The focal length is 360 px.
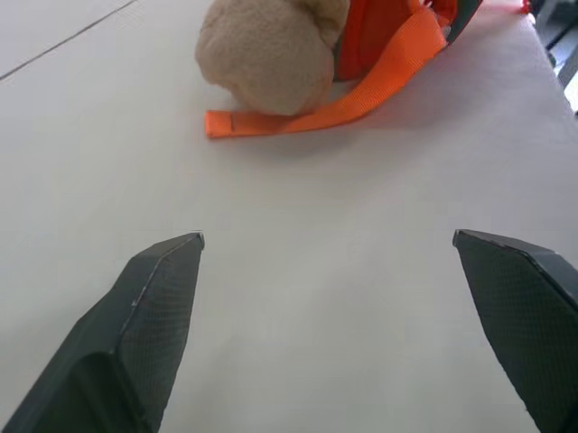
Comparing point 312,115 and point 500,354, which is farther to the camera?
point 312,115

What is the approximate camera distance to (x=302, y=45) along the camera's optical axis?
7.12 inches

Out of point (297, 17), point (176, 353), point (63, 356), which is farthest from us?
point (297, 17)

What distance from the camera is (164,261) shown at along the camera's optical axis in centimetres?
7.5

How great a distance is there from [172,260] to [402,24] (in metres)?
0.199

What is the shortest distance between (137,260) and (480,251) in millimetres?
81

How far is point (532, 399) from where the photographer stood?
7.0cm

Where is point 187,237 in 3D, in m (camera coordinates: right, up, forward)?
(-0.027, -0.005, 0.096)

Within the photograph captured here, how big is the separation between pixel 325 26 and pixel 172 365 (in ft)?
0.589

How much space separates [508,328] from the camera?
0.252 ft

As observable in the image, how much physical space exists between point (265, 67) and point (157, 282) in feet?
0.469

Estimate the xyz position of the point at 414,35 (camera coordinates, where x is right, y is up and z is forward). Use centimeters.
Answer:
(7.1, 10.4, 20.0)

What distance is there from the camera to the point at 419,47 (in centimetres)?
20.0

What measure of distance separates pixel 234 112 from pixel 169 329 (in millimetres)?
173

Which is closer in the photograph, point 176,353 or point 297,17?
point 176,353

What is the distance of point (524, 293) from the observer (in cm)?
7.1

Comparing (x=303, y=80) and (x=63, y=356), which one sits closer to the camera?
(x=63, y=356)

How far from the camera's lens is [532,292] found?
6.9 centimetres

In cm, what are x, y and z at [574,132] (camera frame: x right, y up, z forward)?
(19.0, 5.7, 23.4)

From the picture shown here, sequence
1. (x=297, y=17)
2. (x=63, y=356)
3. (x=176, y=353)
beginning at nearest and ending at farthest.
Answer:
(x=63, y=356) → (x=176, y=353) → (x=297, y=17)

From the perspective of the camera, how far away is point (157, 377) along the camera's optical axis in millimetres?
68

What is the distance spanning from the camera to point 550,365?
2.54 inches
